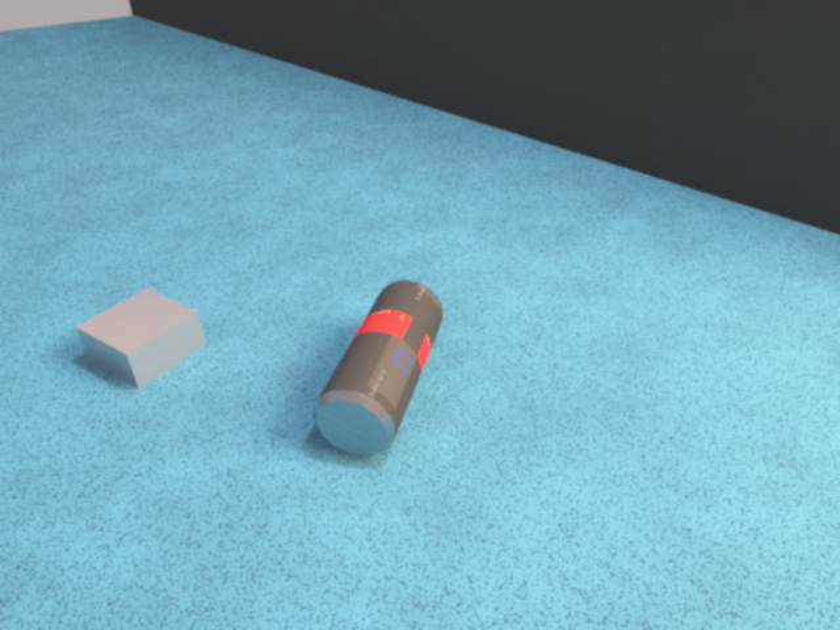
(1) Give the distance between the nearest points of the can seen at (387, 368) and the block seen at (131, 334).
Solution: roughly 12 cm
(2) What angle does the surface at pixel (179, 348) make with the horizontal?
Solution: roughly 90°
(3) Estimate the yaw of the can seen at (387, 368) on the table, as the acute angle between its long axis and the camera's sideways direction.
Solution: roughly 75°
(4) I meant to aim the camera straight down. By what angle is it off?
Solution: roughly 54°
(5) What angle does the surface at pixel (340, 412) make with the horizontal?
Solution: roughly 90°
